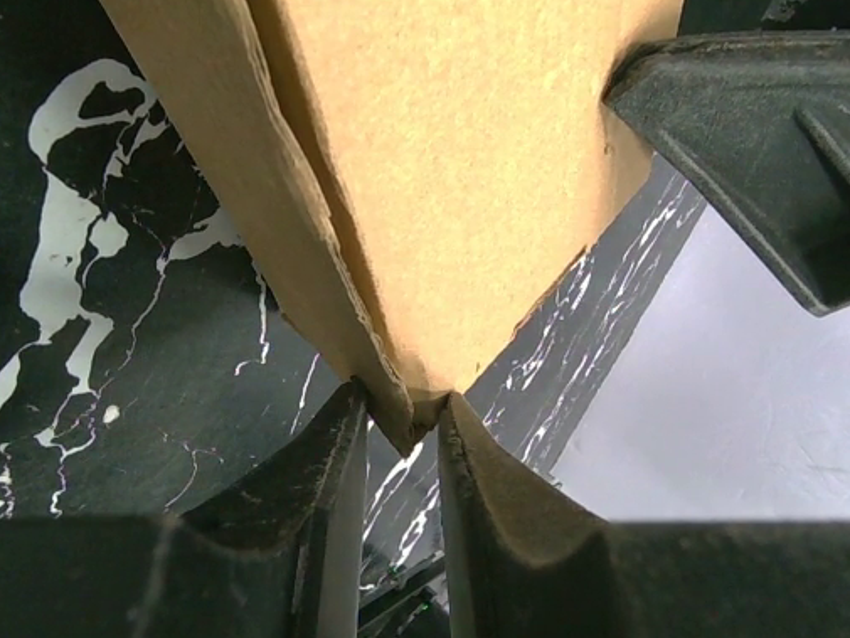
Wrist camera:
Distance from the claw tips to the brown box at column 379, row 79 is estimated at 9 centimetres.
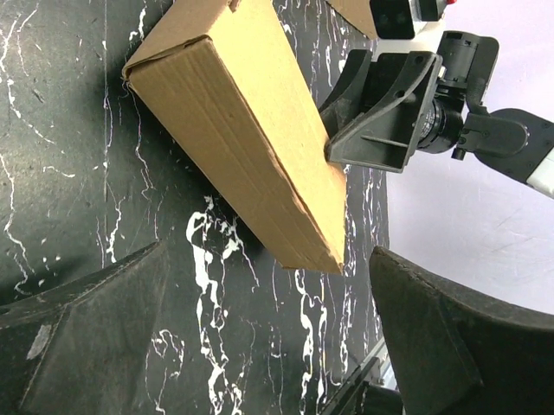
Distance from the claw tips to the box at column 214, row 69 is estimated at 8 centimetres.
